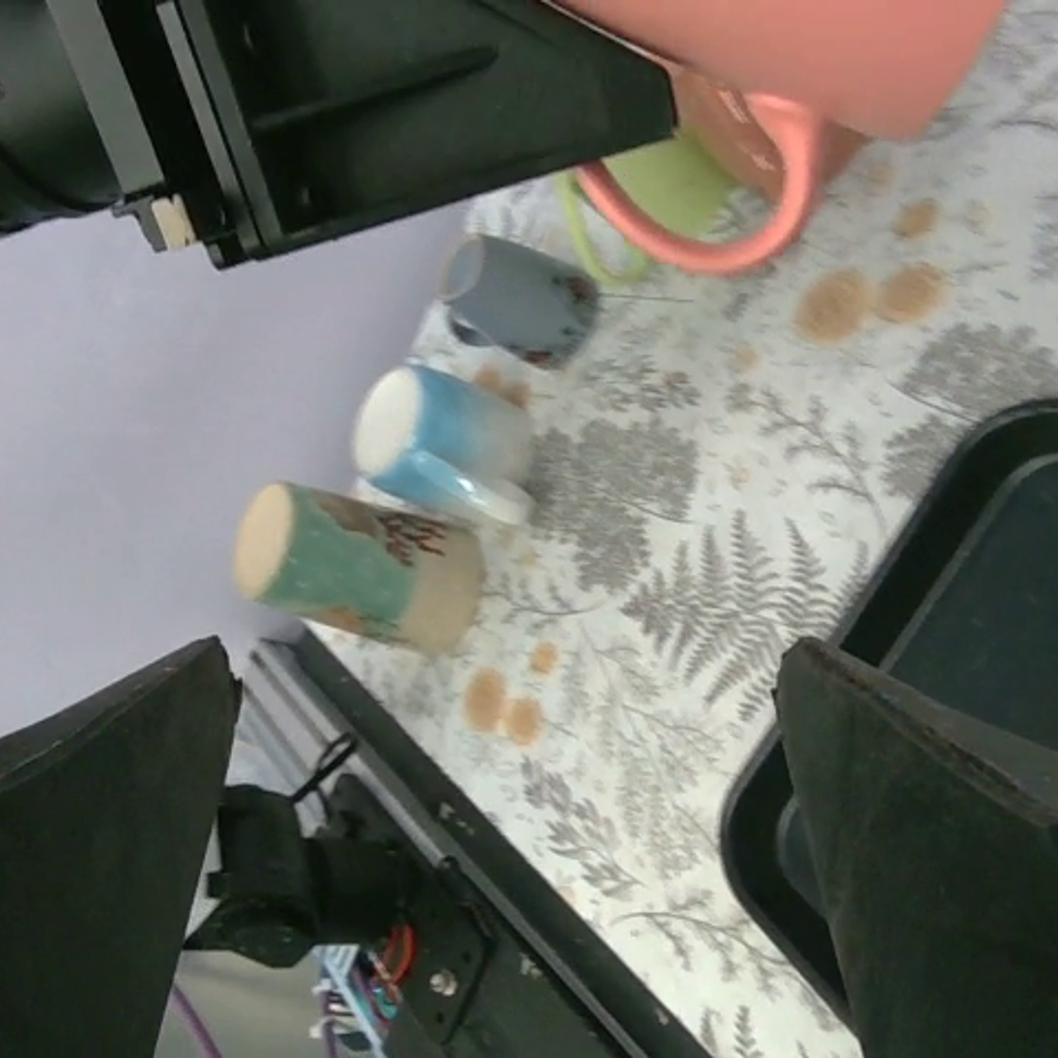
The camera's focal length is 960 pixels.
Query: To line the green mug at pixel (x=366, y=567) up horizontally with the pink handle at pixel (x=790, y=122) in the image, which way should it not slide, right or left?
A) left B) right
Result: A) left
Query: If this photo were rotated 180 degrees, would the pink handle at pixel (x=790, y=122) end up left of centre?
A) no B) yes
Result: B) yes
Query: If the photo is rotated 180 degrees, on which side of the salmon-pink square-based ceramic mug at pixel (x=854, y=65) does the green mug at pixel (x=366, y=567) appear, right or left?
A) right B) left
Result: A) right
Query: If two balls were rolled at equal speed straight from the camera, one to the green mug at pixel (x=366, y=567) and one to the salmon-pink square-based ceramic mug at pixel (x=854, y=65), which object would be hit first, the green mug at pixel (x=366, y=567) or the salmon-pink square-based ceramic mug at pixel (x=854, y=65)?
A) the salmon-pink square-based ceramic mug B) the green mug
Result: A) the salmon-pink square-based ceramic mug
Query: If the photo were flipped upside down, which of the green mug at pixel (x=366, y=567) or the salmon-pink square-based ceramic mug at pixel (x=854, y=65) would end up nearer the bottom edge?
A) the salmon-pink square-based ceramic mug B) the green mug
Result: A) the salmon-pink square-based ceramic mug
